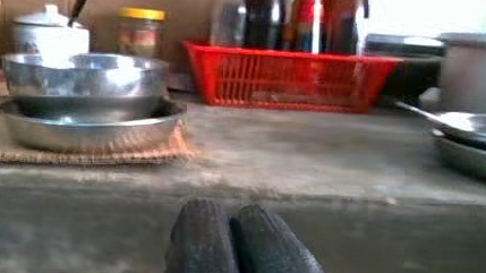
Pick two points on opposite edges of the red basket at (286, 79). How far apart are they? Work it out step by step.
Real size ≈ 27.5 cm
Endpoints: (195, 73), (381, 87)
Size in the image = √((381 − 195)² + (87 − 73)²) = 187 px
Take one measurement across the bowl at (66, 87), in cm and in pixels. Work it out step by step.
Real size ≈ 13.1 cm
Endpoints: (8, 87), (165, 87)
Size in the image = 165 − 8 = 157 px
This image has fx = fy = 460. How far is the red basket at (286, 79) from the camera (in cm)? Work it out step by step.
Depth = focal length × real size ÷ size in the image = 460 × 27.5 ÷ 187 = 67.6 cm
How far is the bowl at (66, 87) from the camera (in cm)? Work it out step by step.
Depth = focal length × real size ÷ size in the image = 460 × 13.1 ÷ 157 = 38.4 cm
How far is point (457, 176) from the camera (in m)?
0.422
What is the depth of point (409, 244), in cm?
36.5
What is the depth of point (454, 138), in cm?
43.3
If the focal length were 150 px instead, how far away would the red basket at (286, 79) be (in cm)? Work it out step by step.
Depth = focal length × real size ÷ size in the image = 150 × 27.5 ÷ 187 = 22.1 cm
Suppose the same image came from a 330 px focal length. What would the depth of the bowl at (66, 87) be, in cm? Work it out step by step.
Depth = focal length × real size ÷ size in the image = 330 × 13.1 ÷ 157 = 27.5 cm
